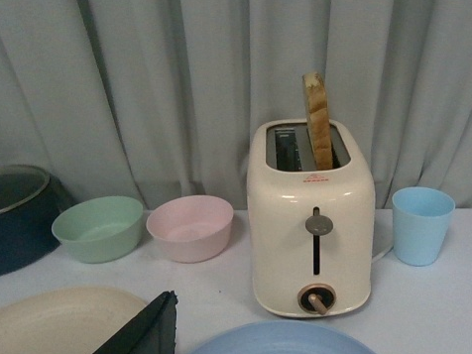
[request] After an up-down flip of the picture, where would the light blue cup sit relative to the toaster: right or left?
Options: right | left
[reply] right
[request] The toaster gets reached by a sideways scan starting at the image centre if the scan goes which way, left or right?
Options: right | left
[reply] right
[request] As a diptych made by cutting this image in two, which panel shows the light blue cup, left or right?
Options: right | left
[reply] right
